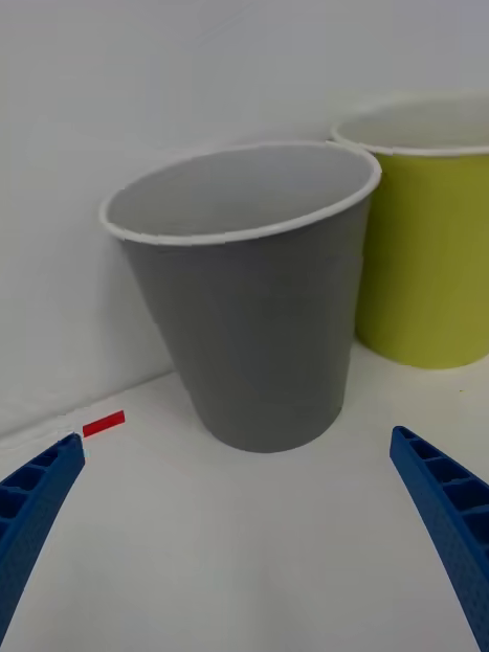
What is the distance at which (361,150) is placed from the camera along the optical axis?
32.1 cm

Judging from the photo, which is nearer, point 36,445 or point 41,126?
point 41,126

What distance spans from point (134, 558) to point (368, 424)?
232mm

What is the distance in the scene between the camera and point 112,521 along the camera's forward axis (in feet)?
1.134

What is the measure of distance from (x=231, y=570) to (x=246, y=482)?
73 millimetres

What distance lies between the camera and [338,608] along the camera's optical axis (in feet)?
0.890

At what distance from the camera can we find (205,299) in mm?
266

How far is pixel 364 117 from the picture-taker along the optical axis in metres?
0.431

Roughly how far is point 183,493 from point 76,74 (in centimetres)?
35.8

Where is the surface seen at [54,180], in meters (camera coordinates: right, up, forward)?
(-0.162, 0.124, 0.348)

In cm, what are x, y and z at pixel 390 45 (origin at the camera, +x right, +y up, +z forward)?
(14.6, 28.2, 41.1)

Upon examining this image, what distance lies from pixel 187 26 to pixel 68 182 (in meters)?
0.164

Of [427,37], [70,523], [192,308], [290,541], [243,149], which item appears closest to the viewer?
[192,308]

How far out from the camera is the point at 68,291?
1.300ft

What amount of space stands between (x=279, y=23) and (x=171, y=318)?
285mm

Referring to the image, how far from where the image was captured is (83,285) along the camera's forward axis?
1.310 ft

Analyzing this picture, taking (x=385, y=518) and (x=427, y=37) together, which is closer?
(x=385, y=518)

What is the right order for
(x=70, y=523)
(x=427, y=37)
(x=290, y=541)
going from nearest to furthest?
(x=290, y=541) → (x=70, y=523) → (x=427, y=37)

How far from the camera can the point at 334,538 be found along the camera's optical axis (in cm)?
30.9

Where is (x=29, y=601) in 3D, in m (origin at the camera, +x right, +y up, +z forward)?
(-0.160, -0.205, 0.302)

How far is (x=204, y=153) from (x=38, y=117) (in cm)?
14.3

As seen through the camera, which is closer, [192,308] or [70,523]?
[192,308]

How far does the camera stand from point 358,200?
0.807 ft
